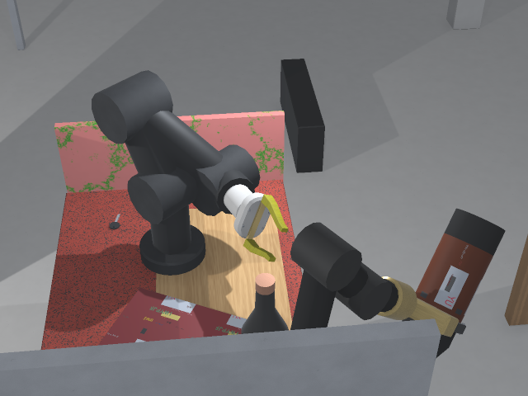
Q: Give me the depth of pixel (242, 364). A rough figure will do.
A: 0.7 metres.
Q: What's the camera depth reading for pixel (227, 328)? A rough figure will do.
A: 1.4 metres.
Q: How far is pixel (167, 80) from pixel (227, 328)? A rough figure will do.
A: 2.7 metres.
